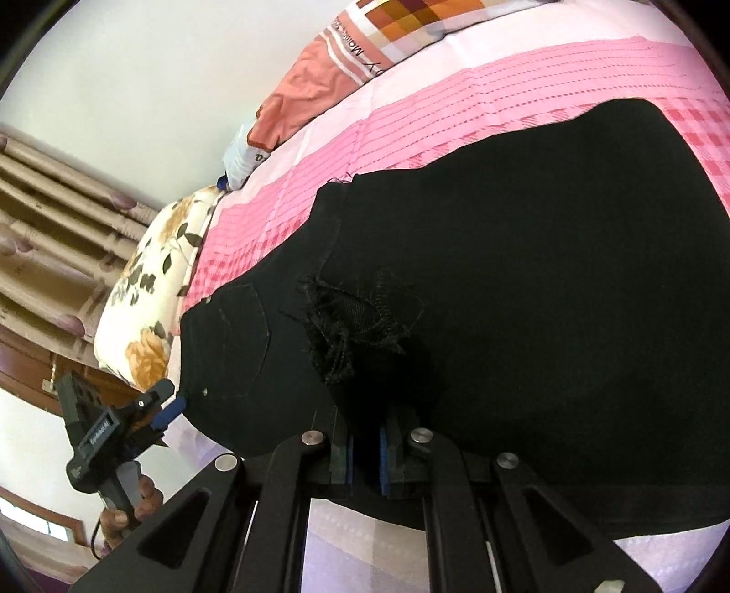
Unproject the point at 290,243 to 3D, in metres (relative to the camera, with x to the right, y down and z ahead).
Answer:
(-0.065, -0.060, 0.244)

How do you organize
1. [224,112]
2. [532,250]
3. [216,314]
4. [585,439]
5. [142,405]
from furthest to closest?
[224,112]
[216,314]
[142,405]
[532,250]
[585,439]

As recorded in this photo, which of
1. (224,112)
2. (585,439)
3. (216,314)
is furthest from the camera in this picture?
(224,112)

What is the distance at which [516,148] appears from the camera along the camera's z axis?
0.413ft

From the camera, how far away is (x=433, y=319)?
0.129 metres

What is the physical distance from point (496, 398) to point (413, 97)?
0.308 m

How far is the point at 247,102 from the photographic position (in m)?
0.526

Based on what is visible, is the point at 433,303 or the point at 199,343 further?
the point at 199,343

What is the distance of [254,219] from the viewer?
420 millimetres

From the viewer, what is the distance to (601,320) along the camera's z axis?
0.080 metres

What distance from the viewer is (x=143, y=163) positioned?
672 mm

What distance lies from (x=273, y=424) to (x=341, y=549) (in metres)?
0.103

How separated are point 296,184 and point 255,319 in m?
0.215

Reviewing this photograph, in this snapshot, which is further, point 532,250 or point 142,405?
point 142,405

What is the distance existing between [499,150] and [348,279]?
0.409ft

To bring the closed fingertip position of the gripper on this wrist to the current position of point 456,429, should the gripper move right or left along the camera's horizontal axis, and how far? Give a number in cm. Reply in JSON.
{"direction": "right", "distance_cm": 3.7}

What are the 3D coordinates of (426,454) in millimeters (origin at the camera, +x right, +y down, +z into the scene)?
(18, 41, 70)

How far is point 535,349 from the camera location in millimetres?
96

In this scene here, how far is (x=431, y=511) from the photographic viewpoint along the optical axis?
0.168ft

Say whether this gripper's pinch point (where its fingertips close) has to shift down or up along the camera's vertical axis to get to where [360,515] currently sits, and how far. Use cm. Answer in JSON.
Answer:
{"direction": "down", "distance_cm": 7.4}

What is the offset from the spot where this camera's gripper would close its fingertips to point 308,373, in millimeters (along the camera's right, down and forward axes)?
(-38, 6, 53)

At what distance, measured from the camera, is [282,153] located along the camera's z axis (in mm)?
469

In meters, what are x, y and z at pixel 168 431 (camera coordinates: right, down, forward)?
(-0.328, 0.204, 0.357)

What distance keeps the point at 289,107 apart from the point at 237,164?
0.194 metres

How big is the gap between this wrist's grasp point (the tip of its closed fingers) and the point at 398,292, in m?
0.052

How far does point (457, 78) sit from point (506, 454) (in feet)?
1.055
